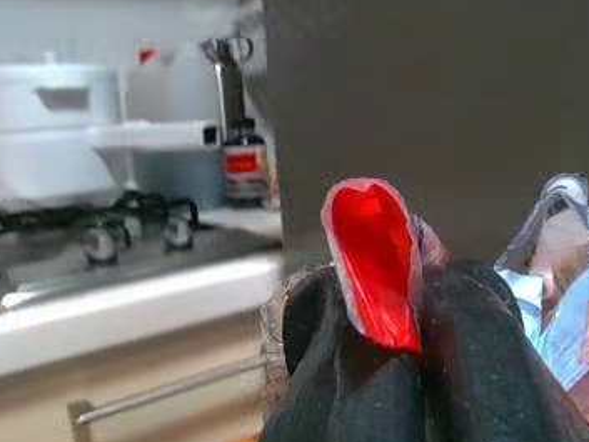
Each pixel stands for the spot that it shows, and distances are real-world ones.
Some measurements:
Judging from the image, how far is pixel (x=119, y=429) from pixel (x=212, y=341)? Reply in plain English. Around 11.2 cm.
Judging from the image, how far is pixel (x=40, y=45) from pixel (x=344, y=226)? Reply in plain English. Around 104.0 cm.
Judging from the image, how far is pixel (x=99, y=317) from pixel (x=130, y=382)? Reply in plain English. Around 7.2 cm.
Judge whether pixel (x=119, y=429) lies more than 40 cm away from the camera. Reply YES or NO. YES
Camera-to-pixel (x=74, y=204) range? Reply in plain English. About 90.7 cm from the camera.
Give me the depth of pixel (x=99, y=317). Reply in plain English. Approximately 58.6 cm.
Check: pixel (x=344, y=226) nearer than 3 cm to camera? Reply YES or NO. NO
